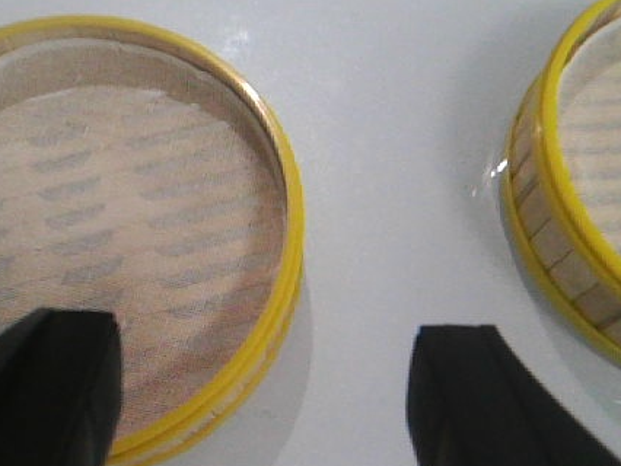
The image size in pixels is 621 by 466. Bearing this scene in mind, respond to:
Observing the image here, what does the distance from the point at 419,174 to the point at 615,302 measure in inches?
4.80

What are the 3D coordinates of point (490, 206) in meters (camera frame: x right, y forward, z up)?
(0.098, 0.395, 0.015)

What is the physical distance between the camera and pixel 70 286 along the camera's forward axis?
346 mm

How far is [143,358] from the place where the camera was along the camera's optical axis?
0.326m

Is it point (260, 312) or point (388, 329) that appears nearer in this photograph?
point (260, 312)

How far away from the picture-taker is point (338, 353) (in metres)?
0.362

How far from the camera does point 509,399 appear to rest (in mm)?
94

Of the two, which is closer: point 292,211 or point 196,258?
point 292,211

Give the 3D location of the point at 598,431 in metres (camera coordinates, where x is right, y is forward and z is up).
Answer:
(0.137, 0.357, -0.094)

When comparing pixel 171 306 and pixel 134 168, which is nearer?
pixel 171 306

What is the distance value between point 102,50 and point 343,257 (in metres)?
0.169

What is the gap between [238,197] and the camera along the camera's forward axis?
1.159 feet

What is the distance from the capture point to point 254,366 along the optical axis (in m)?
0.303

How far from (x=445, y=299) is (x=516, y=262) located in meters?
0.044

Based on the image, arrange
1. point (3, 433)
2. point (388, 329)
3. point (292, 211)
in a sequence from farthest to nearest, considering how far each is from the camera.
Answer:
point (388, 329)
point (292, 211)
point (3, 433)

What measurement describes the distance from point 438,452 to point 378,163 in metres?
0.313

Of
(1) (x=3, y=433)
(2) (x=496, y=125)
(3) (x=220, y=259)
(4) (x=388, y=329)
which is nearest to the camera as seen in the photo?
(1) (x=3, y=433)

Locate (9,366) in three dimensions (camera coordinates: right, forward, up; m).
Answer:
(-0.039, 0.091, -0.017)

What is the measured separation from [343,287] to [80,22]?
0.636 ft

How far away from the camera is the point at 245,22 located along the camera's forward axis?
43.3 cm

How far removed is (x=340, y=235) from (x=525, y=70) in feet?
0.501

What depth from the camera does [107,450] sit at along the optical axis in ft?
0.342

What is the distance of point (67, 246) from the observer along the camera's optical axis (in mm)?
356
